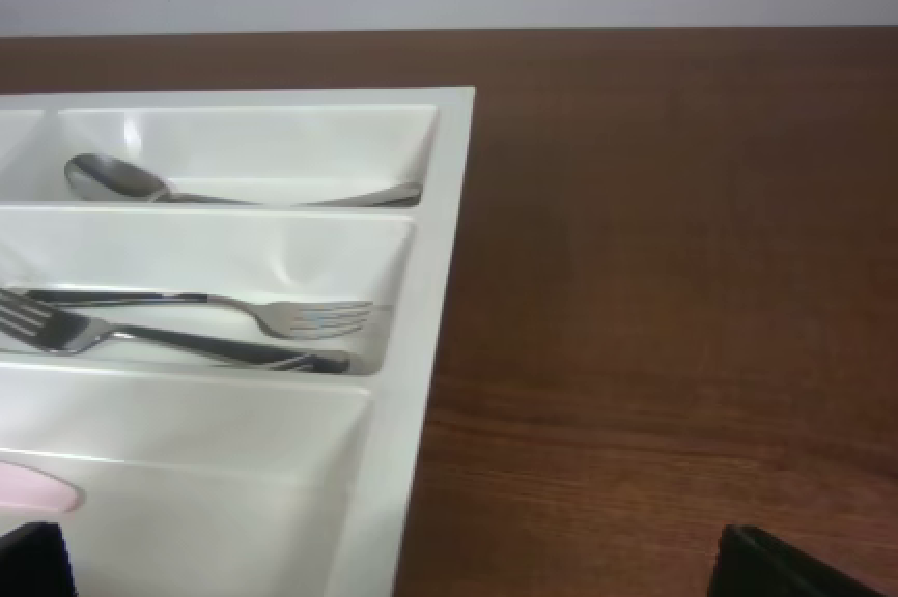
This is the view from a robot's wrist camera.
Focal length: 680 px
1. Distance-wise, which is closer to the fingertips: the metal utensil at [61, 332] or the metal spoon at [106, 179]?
the metal utensil
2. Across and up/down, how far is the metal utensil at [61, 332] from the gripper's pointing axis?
left 16.3 cm, then down 7.8 cm
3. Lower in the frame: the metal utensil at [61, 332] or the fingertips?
the fingertips
